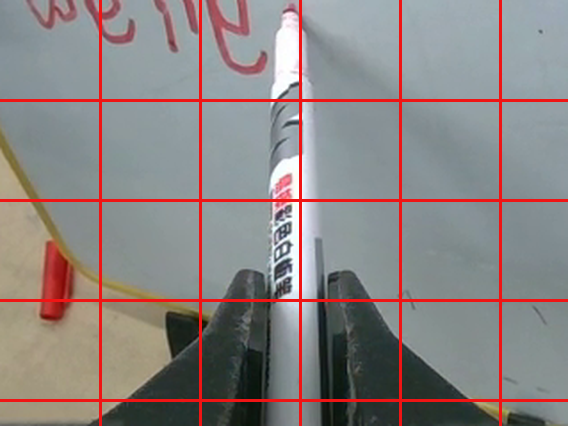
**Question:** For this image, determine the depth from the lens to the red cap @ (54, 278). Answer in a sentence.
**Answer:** The estimated depth of the red cap @ (54, 278) from the camera is 15.9 in.

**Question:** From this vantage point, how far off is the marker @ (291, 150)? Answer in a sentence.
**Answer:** The z-distance from the camera to the marker @ (291, 150) is 6.3 in.

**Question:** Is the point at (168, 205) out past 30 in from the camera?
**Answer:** No.

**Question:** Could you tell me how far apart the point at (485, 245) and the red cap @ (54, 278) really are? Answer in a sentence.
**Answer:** The direct distance between the point at (485, 245) and the red cap @ (54, 278) works out to 9.9 in.

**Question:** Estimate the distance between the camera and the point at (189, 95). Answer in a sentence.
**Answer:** The point at (189, 95) lies at roughly 9.7 in from the camera.

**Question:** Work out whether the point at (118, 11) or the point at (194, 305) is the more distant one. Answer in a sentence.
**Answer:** Of the two, the point at (118, 11) and the point at (194, 305), the farther is the point at (194, 305).

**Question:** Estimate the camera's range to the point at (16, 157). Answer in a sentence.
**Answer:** The point at (16, 157) lies at roughly 12.9 in from the camera.

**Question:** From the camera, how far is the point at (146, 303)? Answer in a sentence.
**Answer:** The range from the camera to the point at (146, 303) is 15.3 in.

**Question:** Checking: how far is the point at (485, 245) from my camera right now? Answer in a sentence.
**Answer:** The point at (485, 245) sits 9.0 in from the camera.

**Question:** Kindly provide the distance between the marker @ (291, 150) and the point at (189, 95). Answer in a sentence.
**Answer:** The vector from the marker @ (291, 150) to the point at (189, 95) has a length of 3.7 in.

